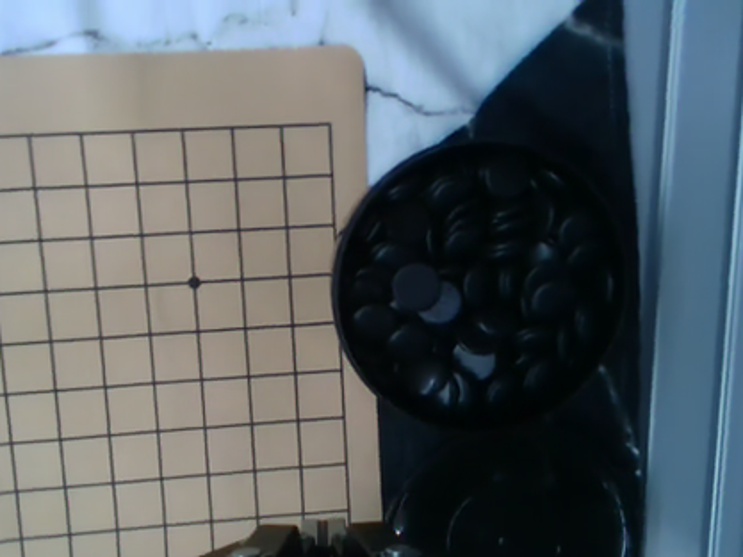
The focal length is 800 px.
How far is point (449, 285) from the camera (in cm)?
35.0
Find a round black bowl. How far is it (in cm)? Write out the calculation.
Pixel: (481, 266)
Edges: (407, 412), (547, 160)
Size in pixels = sqrt((547 - 407)^2 + (412 - 160)^2) = 288 px
Actual size ≈ 12.6 cm
Distance from the camera = focal length * actual size / size in pixels = 800 * 12.6 / 288 = 35.0 cm
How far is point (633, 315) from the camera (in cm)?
39.6
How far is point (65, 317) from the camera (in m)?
0.374
